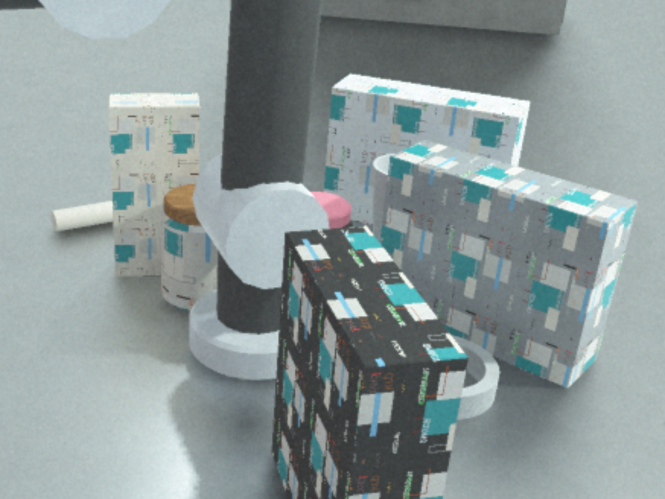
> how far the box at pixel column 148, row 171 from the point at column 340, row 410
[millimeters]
443
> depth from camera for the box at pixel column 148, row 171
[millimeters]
893
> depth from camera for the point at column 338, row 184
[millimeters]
1095
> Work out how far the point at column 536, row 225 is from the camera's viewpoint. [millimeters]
795
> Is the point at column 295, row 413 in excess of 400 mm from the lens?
yes
